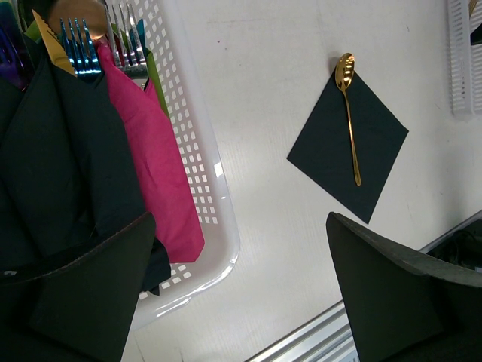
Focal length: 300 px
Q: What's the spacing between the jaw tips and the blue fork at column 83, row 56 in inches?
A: 7.7 in
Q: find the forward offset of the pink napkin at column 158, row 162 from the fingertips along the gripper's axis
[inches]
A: 4.2 in
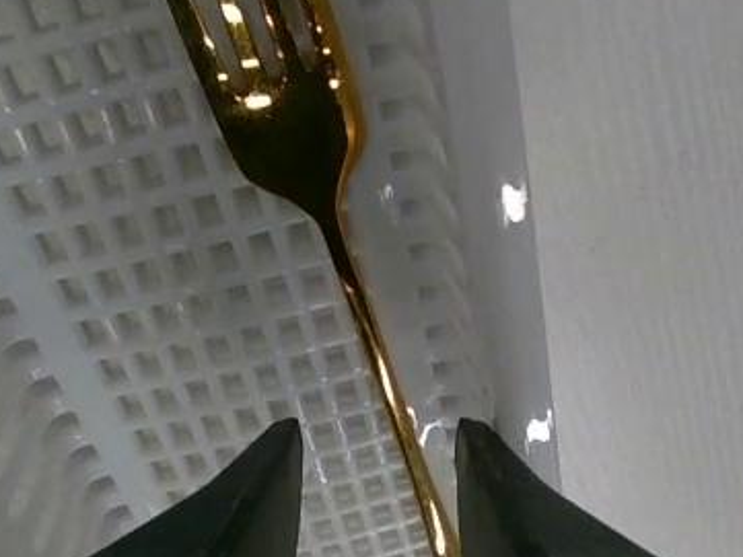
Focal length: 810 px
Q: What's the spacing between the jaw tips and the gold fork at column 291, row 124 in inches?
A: 2.3 in
